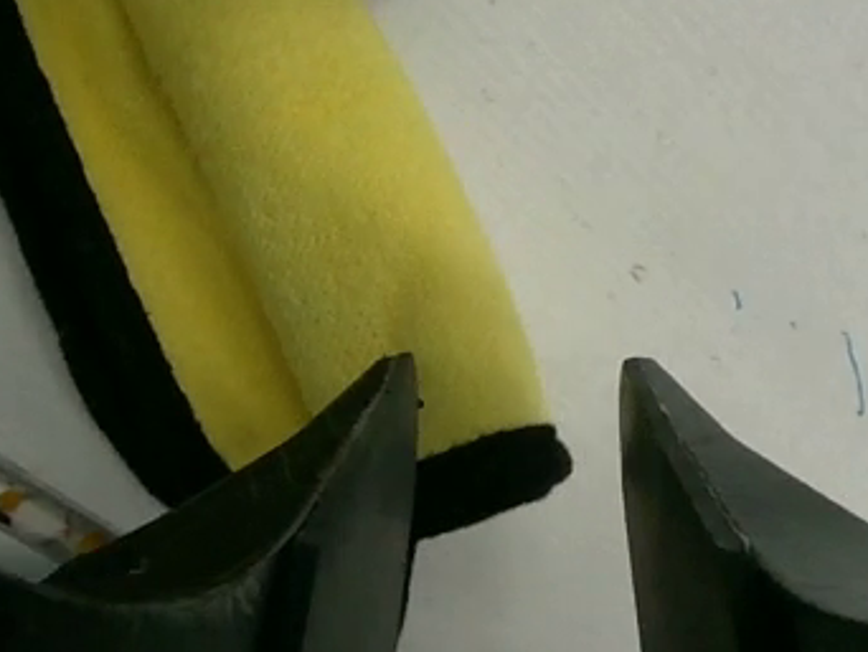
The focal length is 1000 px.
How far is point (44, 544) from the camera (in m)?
0.19
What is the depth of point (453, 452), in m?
0.17
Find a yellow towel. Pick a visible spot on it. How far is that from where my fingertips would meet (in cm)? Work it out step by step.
Where the fingertips would meet: pixel (516, 384), depth ~ 14.9 cm
Yellow towel: pixel (277, 199), depth ~ 18.1 cm
Forward = object depth - fingertip depth = 18.1 - 14.9 = 3.2 cm
Right of the fingertips ~ -4.3 cm
Down from the fingertips ~ -3.0 cm
Straight-line distance = sqrt(forward**2 + right**2 + down**2) = sqrt(3.2**2 + (-4.3)**2 + (-3.0)**2) = 6.1 cm
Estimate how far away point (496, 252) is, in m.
0.24
